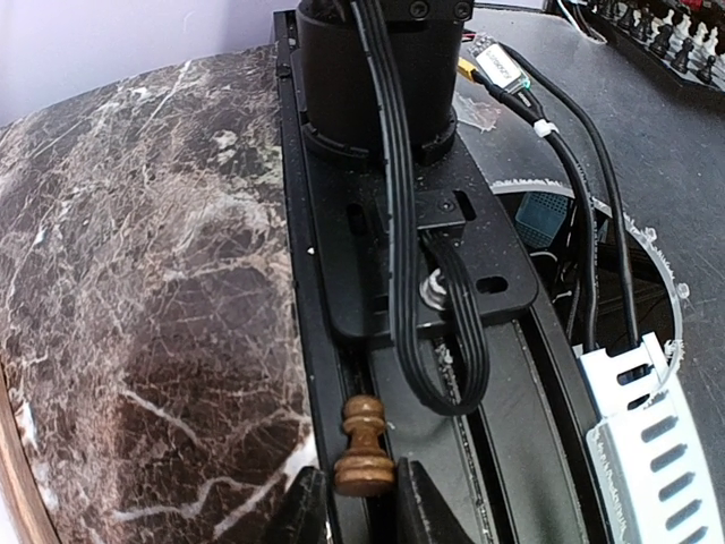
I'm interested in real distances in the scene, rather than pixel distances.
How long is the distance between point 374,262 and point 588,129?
144mm

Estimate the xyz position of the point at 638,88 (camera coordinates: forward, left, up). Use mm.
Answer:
(218, -218, 141)

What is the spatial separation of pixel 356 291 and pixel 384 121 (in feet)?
0.174

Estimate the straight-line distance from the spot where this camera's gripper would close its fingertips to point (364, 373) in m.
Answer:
0.034

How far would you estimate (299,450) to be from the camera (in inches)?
4.02

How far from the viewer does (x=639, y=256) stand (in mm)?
135

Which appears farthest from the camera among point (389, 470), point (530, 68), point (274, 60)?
point (274, 60)

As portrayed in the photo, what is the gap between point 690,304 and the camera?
0.119 m

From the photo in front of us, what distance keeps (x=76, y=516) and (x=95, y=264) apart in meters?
0.100

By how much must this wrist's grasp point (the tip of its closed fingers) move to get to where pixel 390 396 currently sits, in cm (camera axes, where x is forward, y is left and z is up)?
(1.8, -0.8, 1.8)

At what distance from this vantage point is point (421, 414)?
0.352 ft

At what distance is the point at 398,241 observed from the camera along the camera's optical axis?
0.091 meters

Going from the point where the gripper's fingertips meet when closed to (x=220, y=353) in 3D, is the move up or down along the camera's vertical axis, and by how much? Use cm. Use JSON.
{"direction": "up", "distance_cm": 2.8}

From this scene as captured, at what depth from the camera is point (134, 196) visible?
0.161 m

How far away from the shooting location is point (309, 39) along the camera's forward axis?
0.113 meters

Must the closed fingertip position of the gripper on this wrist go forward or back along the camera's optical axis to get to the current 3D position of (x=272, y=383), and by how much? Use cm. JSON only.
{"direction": "forward", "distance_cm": 2.1}

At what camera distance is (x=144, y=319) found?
0.126 meters

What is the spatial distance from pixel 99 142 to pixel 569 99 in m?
0.279

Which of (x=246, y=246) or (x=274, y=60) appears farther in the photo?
(x=274, y=60)

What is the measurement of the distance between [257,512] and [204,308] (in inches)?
2.74

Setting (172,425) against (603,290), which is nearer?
(172,425)

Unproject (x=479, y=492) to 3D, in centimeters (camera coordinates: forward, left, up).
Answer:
(9.4, -3.6, -6.2)

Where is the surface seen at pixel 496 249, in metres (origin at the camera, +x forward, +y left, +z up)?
(0.127, -0.049, 0.008)

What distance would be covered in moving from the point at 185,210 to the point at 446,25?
12.4 cm

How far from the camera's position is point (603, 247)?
0.140 m

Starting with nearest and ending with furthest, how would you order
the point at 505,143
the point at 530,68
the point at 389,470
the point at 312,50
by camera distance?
the point at 389,470
the point at 312,50
the point at 505,143
the point at 530,68

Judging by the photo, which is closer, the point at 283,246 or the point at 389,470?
the point at 389,470
